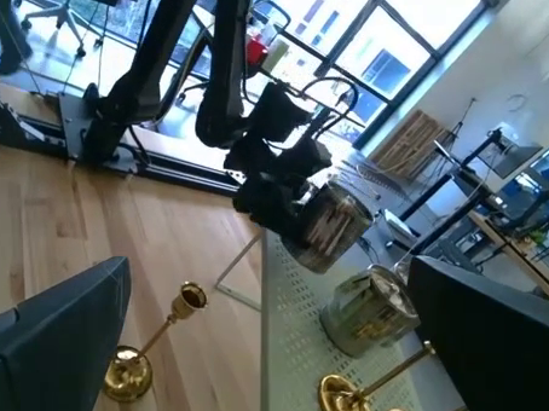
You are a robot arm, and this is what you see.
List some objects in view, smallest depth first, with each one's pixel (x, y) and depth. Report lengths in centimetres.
gold candlestick holder: [128, 376], 44.0 cm
wooden pallet: [410, 148], 561.8 cm

